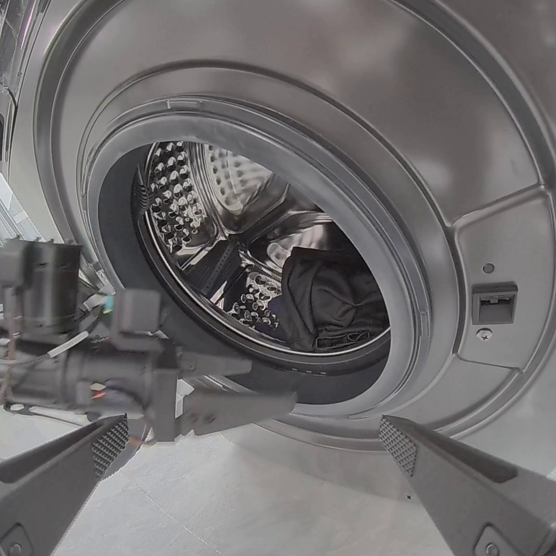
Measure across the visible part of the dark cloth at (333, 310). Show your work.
Actual size ≈ 12.3 cm
Opposite edges: (330, 350), (338, 252)
Size in the image = √((338 - 330)² + (350 - 252)²) = 98 px
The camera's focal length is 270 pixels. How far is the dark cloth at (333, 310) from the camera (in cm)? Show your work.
Distance from the camera = focal length · actual size / size in the image = 270 · 12.3 / 98 = 33.9 cm
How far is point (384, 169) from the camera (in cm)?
9.8
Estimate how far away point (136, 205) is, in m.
0.273
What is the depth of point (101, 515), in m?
0.562
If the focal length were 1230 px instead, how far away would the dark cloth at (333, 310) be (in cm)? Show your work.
Distance from the camera = focal length · actual size / size in the image = 1230 · 12.3 / 98 = 154.4 cm
